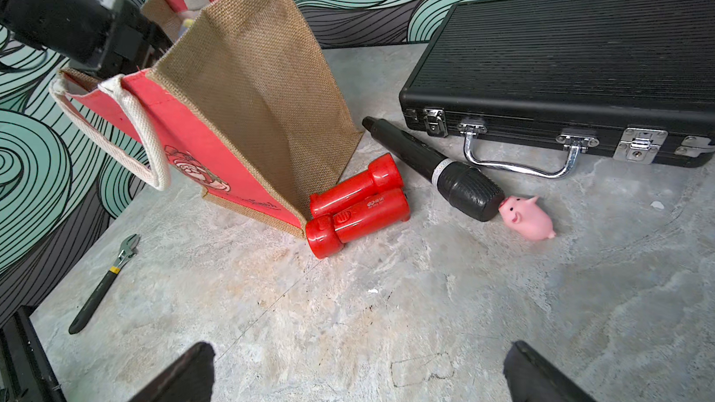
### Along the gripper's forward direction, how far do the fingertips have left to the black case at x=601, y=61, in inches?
10.2 in

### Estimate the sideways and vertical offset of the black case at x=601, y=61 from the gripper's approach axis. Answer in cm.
right 25.0 cm; up 6.6 cm

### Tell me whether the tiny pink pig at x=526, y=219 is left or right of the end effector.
right

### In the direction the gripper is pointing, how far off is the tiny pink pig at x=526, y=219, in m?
0.169 m

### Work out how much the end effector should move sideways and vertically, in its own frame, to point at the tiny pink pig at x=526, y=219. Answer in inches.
right 6.2 in; down 2.1 in

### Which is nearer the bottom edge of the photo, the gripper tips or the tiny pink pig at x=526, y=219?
the gripper tips

